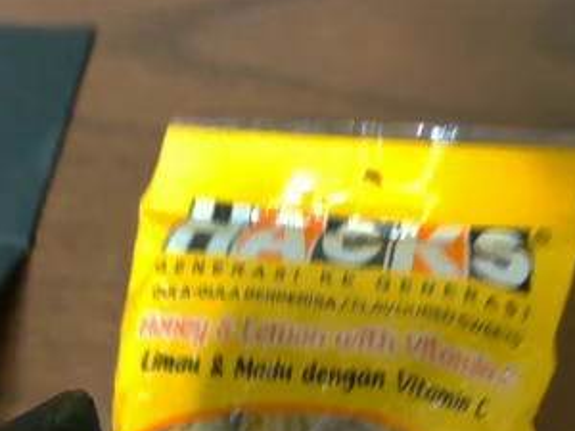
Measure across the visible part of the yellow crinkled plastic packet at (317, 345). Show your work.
Physical size ≈ 9.9 cm
Endpoints: (121, 331), (553, 363)
Size in pixels = sqrt((553 - 121)^2 + (363 - 331)^2) = 433 px
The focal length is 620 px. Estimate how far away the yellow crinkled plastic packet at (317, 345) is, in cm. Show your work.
Depth = focal length * physical size / size in pixels = 620 * 9.9 / 433 = 14.2 cm
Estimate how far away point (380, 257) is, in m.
0.146
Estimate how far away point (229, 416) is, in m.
0.127
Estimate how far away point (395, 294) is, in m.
0.140
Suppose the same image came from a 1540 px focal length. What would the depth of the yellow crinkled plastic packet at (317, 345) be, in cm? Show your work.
Depth = focal length * physical size / size in pixels = 1540 * 9.9 / 433 = 35.2 cm
